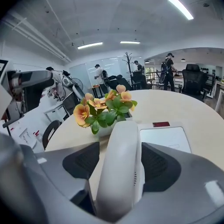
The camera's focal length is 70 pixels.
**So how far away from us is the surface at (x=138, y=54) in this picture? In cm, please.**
It's roughly 370.3 cm from the lens.

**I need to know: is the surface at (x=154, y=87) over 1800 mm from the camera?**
yes

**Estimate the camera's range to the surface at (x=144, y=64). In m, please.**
It's about 4.051 m away.

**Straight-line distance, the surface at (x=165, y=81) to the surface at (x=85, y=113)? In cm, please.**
Looks like 309.7 cm.

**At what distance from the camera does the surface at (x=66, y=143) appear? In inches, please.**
The camera is 10.4 in from the surface at (x=66, y=143).

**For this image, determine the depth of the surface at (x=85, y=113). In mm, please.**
Approximately 175 mm.

